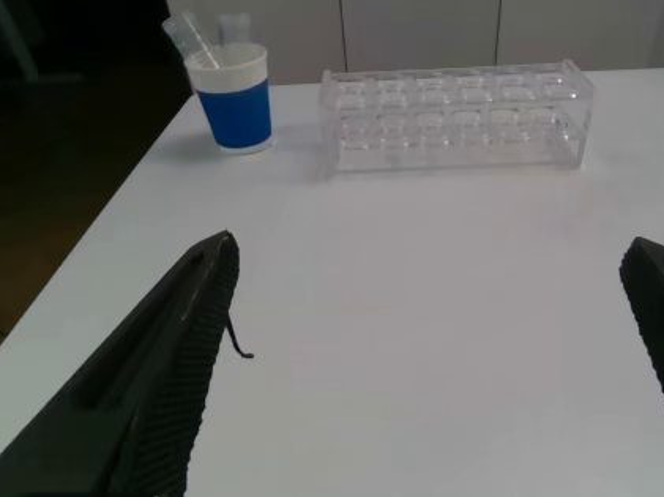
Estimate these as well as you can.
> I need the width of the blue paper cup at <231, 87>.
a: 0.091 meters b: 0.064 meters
b
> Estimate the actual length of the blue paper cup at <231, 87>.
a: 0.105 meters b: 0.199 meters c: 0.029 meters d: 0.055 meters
a
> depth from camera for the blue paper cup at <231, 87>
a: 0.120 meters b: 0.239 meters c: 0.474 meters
c
